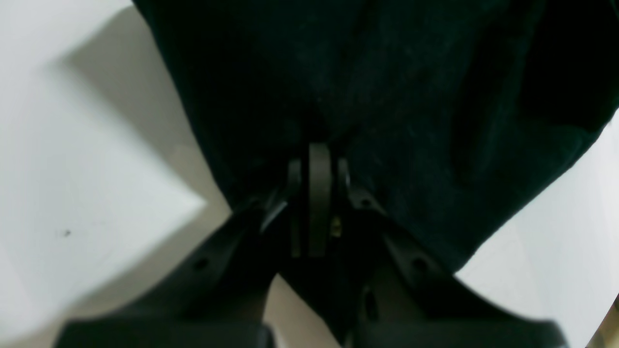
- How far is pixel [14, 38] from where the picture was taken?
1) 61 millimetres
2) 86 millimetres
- 2) 86 millimetres
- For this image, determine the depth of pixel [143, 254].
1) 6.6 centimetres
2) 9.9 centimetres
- 2) 9.9 centimetres
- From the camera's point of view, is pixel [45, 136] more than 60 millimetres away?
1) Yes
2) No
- 1) Yes
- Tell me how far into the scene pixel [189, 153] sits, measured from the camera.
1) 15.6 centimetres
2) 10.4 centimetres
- 2) 10.4 centimetres
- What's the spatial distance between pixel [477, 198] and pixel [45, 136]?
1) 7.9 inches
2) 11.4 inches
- 1) 7.9 inches
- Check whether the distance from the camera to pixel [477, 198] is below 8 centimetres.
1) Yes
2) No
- 2) No
